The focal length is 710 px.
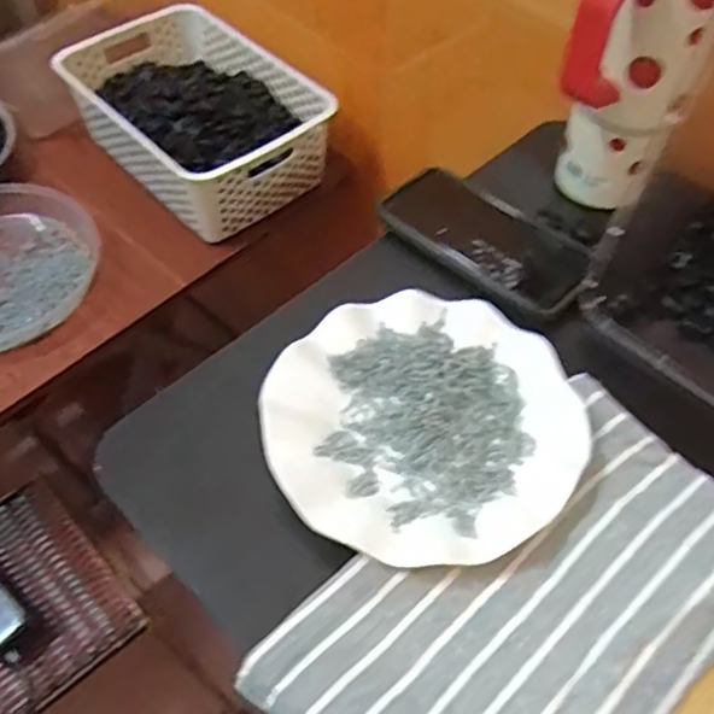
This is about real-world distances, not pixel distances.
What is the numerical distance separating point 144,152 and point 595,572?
25.88 inches

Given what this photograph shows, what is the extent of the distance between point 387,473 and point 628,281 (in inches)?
9.23

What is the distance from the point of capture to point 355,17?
2.523 ft

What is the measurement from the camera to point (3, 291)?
30.48 inches

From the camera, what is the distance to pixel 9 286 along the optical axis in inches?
30.63

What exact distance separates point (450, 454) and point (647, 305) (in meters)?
0.188

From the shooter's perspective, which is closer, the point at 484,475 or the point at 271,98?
the point at 484,475

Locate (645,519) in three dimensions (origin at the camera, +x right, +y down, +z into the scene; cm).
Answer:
(16.6, 9.3, 40.9)

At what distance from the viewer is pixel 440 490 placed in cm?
41.3

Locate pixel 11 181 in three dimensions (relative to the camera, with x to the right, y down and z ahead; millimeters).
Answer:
(-417, -212, 860)

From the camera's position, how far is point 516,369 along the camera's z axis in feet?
1.498

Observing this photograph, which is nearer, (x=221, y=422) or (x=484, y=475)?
(x=484, y=475)

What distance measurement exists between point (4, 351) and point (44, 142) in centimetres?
34.8

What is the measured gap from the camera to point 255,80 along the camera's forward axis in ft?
2.907

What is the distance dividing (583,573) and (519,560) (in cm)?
3.5

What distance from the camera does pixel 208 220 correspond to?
795 mm

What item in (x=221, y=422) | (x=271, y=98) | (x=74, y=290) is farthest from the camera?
(x=271, y=98)

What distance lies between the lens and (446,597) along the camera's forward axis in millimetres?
382

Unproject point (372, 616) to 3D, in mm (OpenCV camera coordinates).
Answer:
(8, 137, 375)

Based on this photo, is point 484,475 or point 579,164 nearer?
point 484,475

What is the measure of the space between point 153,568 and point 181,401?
70.4cm

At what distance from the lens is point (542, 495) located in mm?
402

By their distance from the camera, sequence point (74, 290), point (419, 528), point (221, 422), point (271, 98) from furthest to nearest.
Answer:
point (271, 98) → point (74, 290) → point (221, 422) → point (419, 528)
